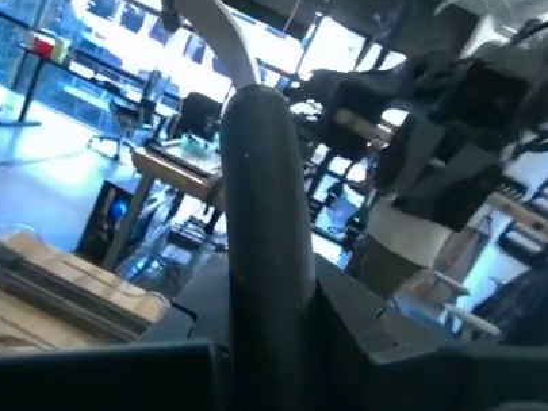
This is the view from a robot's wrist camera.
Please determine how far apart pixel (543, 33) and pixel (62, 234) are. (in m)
2.703 meters
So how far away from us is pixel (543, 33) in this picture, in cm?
35.1 centimeters
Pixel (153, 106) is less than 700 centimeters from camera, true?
yes
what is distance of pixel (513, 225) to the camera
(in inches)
13.1 inches
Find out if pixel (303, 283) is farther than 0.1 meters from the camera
no
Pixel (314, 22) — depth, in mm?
4565 millimeters
